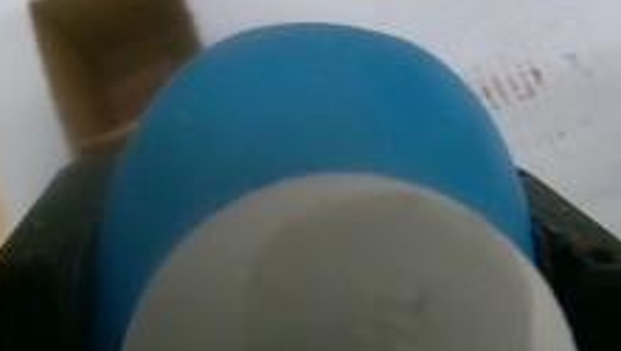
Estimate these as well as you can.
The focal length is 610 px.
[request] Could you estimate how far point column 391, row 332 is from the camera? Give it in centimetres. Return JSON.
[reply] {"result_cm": 5.8}
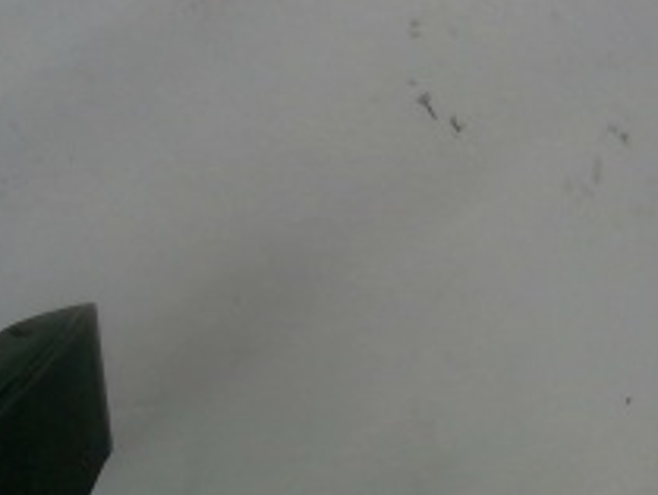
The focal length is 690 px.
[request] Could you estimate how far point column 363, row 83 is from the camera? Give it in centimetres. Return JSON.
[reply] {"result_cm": 18.8}
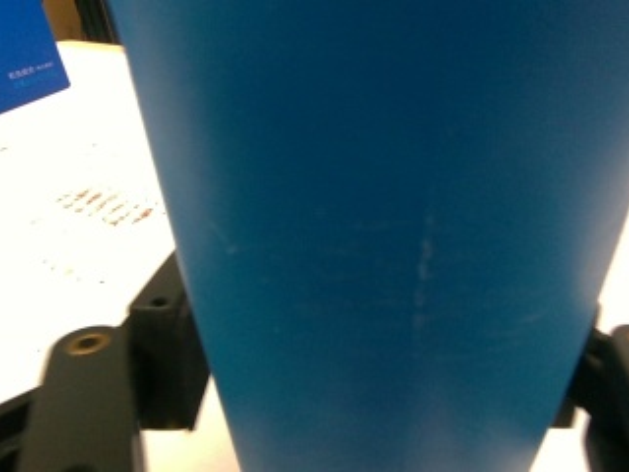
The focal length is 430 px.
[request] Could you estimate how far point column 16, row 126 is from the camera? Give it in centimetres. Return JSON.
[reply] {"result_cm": 37.7}
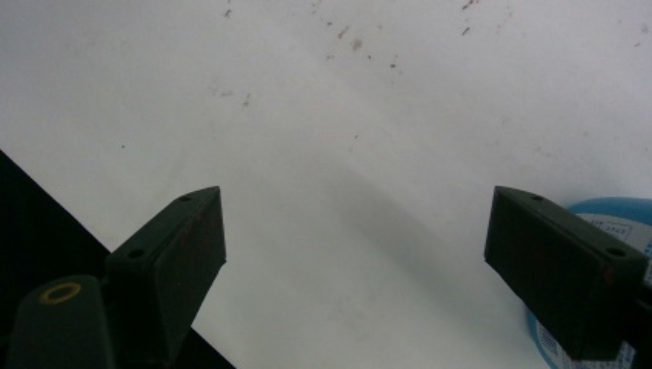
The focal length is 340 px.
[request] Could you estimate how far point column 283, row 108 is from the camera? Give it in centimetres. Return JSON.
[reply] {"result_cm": 18.6}
